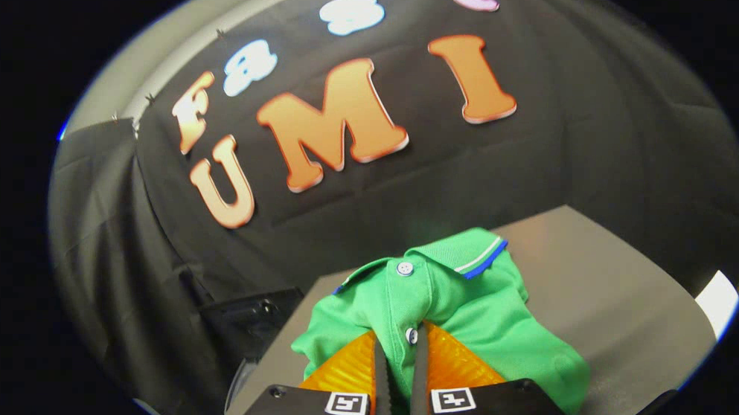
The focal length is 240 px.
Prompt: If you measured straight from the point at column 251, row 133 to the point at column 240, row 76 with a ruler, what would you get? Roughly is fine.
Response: 29 cm

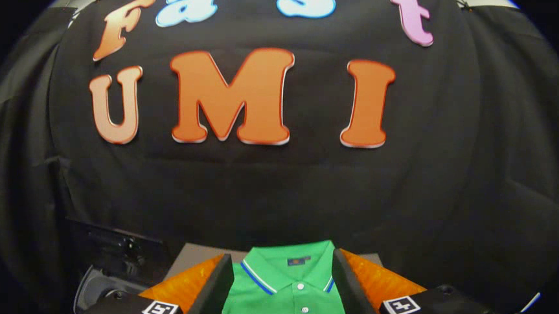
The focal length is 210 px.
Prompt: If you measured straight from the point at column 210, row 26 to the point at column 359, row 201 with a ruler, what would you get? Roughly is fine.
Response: 93 cm

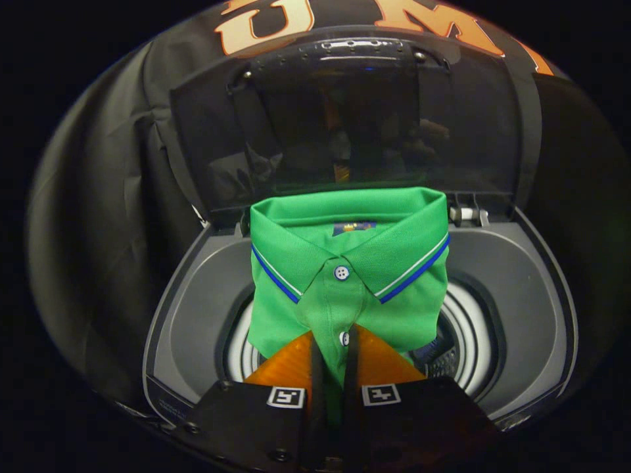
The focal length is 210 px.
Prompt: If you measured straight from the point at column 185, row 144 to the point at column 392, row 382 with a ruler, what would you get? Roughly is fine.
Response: 77 cm

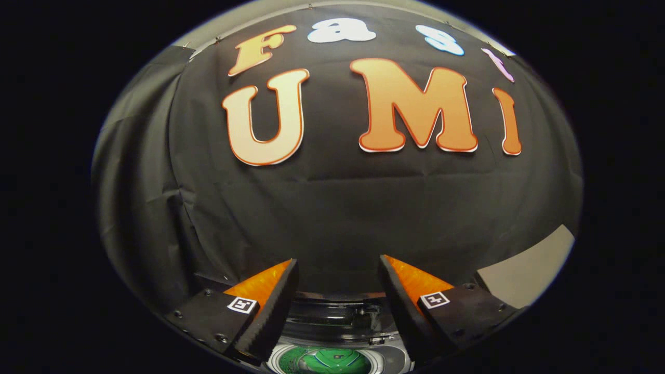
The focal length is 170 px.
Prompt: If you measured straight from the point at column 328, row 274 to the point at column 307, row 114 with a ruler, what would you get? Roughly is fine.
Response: 60 cm

